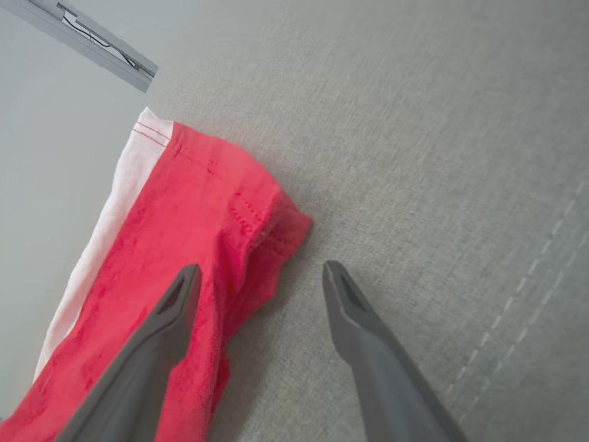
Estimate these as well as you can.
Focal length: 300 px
Query: between point (390, 104) and point (464, 204) which is further from camera
Result: Point (390, 104)
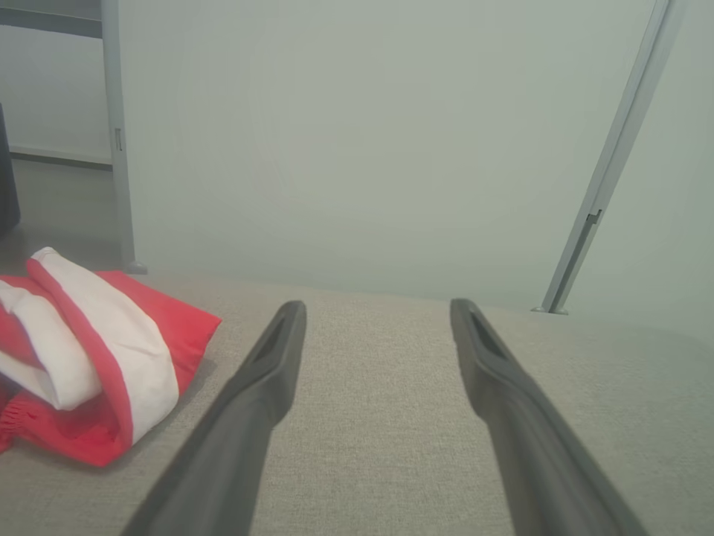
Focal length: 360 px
Query: between point (439, 173) and point (529, 297) which is further from camera
Result: Point (529, 297)
